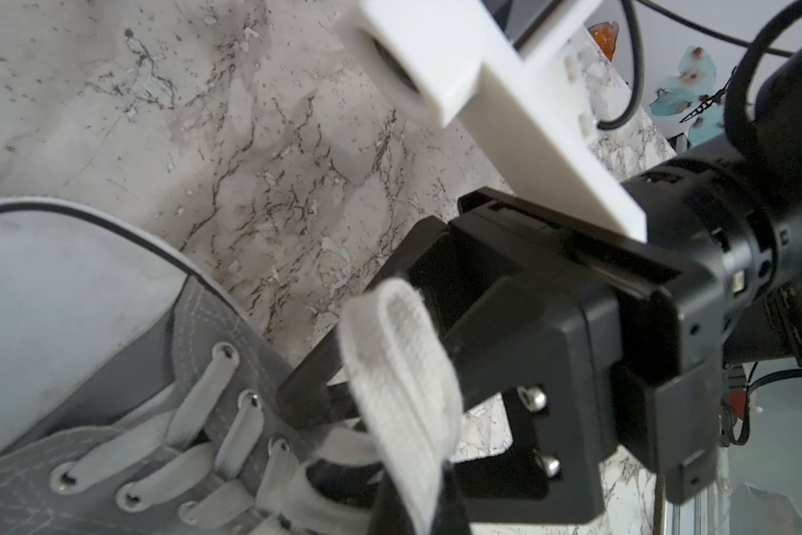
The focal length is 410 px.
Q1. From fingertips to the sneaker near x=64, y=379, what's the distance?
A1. 0.09 m

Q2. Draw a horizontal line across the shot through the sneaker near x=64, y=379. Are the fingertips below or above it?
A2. below

